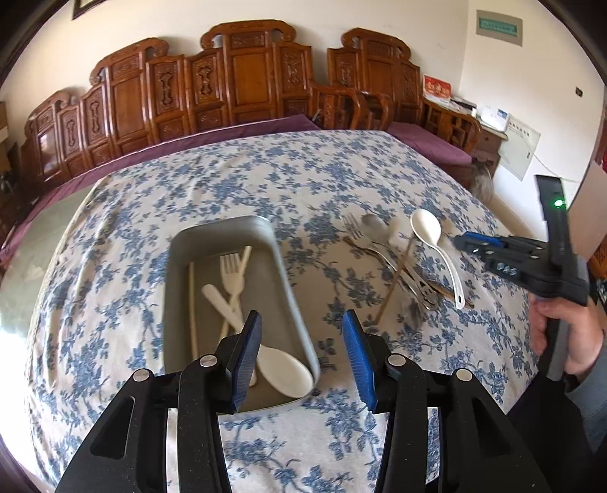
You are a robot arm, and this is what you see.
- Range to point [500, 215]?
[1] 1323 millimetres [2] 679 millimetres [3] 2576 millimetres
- 1
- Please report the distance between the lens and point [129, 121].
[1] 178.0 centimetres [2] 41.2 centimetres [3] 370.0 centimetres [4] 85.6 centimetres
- 4
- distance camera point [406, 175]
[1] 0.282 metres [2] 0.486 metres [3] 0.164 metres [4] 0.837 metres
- 2
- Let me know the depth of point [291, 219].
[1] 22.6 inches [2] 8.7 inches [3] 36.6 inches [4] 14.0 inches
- 4
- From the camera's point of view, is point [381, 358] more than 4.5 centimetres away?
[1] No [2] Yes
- 2
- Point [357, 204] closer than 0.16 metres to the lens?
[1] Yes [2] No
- 2
